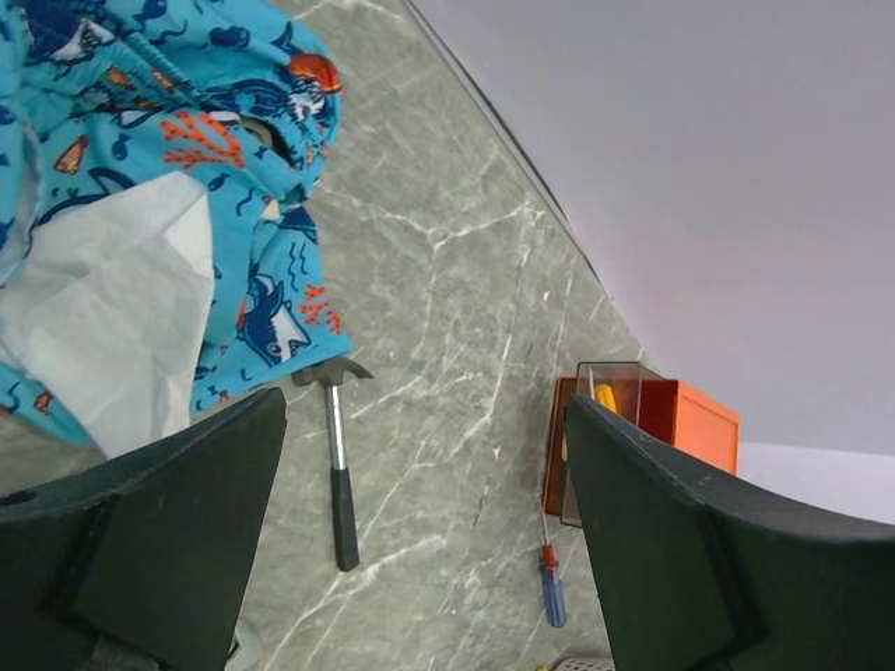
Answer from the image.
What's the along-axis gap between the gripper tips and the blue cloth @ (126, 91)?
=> 19.2 cm.
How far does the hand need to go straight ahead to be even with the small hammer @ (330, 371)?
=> 15.9 cm.
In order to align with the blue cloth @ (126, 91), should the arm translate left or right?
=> Left.
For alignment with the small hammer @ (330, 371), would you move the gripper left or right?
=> Left.
